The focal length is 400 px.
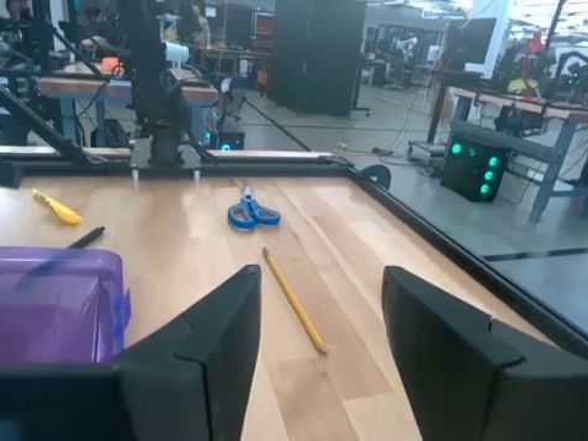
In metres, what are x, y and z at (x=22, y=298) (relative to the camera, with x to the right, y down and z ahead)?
(-0.246, 0.071, 0.353)

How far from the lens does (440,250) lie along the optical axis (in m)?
0.534

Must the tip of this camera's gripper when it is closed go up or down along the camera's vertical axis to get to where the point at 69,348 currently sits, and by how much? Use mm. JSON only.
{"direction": "down", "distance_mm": 84}

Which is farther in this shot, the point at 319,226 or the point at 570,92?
the point at 570,92

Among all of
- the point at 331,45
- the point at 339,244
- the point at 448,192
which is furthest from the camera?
the point at 331,45

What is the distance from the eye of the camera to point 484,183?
8.976 ft

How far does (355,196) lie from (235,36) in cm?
370.9

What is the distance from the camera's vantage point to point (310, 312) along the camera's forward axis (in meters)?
0.392

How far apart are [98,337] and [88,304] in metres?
0.047

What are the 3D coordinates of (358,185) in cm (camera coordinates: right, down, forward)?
(12.1, -6.6, 75.9)

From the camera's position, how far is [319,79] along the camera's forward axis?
13.315 ft

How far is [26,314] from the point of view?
0.338m

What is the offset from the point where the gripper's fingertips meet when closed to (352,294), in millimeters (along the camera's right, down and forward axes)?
(54, 61, 319)

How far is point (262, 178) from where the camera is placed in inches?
29.16

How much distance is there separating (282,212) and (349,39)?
3.805 m

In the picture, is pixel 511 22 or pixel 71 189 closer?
pixel 71 189

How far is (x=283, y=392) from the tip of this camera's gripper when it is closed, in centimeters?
21.7

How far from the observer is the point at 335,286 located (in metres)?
0.440

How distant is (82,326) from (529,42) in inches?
133.93

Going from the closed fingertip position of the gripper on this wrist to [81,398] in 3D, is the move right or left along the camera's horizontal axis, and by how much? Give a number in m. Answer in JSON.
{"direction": "left", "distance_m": 0.026}

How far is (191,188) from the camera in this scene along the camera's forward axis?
65.4cm

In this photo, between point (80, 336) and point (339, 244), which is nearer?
point (80, 336)

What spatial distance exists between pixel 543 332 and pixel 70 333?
438 millimetres

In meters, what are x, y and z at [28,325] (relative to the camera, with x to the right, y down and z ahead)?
(-0.223, 0.088, 0.327)

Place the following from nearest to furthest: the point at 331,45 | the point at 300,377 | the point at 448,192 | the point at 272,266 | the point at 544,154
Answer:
the point at 300,377 → the point at 272,266 → the point at 544,154 → the point at 448,192 → the point at 331,45

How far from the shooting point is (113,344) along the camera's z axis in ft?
1.056

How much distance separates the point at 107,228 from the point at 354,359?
346 millimetres
